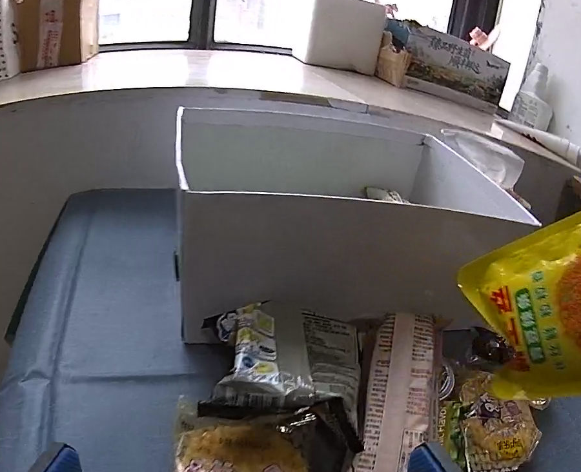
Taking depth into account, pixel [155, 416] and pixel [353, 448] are 4.8 inches apart.
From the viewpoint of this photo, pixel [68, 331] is 10.2 inches away.
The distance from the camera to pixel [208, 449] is 7.2 inches.
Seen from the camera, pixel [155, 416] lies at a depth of 8.4 inches.
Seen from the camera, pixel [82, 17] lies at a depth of 23.4 inches.
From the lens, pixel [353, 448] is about 7.4 inches away.
